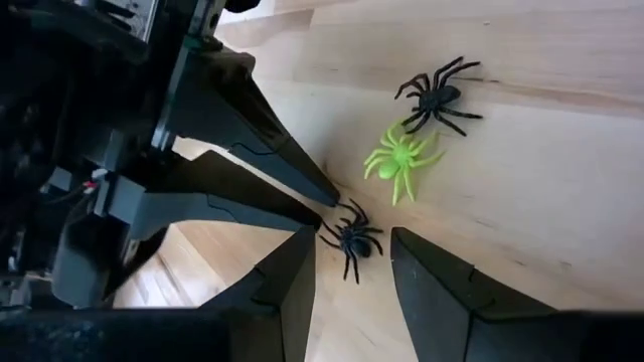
### Estimate how far from the lens the black spider near (353, 239) is.
1. 2.2 centimetres
2. 7.4 centimetres
3. 4.1 centimetres
4. 13.4 centimetres
4

### Camera-to-spot at pixel (131, 193) range?
1. 2.4 centimetres
2. 12.9 centimetres
3. 4.2 centimetres
4. 7.4 centimetres
2

### From where the camera is, is the spot at pixel (567, 113) the more distant one compared to the spot at pixel (314, 86)?
1. Yes
2. No
2

### Depth reading at the spot at pixel (323, 290)?
1. 14.3 centimetres
2. 29.2 centimetres
3. 60.0 centimetres
1

### How long would a straight line from the black spider near (353, 239) to the spot at pixel (131, 193) be?
1. 4.6 centimetres
2. 18.2 centimetres
3. 9.1 centimetres
3

